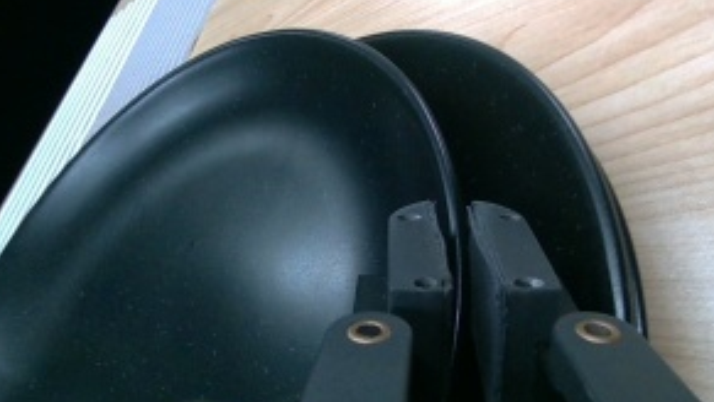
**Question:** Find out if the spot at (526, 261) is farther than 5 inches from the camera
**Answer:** No.

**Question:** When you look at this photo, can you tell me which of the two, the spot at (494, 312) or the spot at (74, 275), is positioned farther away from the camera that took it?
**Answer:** The spot at (74, 275).

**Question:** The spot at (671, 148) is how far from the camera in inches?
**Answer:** 5.1 inches.

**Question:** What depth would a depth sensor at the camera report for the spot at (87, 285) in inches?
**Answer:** 8.7 inches.

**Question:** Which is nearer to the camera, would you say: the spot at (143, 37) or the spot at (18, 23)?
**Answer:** The spot at (143, 37).

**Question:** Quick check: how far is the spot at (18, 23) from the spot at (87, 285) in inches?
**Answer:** 51.6 inches.

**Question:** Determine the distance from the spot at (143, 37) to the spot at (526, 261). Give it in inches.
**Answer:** 21.7 inches.

